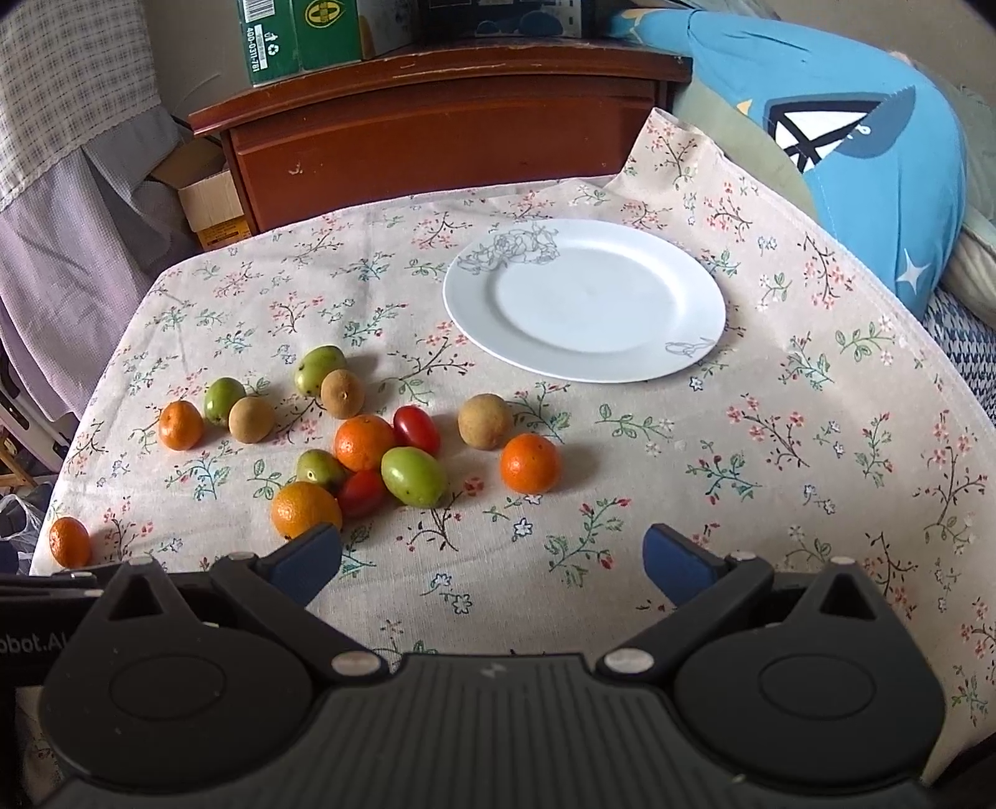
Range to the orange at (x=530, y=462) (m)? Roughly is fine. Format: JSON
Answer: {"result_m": 0.22}
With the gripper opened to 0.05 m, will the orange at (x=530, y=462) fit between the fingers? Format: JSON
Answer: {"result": true}
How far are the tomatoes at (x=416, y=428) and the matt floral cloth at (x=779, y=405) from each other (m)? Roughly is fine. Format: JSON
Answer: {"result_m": 0.23}
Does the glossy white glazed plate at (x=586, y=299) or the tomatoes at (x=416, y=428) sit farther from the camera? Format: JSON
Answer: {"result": "glossy white glazed plate"}
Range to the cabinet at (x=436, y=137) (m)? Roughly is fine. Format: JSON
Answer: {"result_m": 0.39}
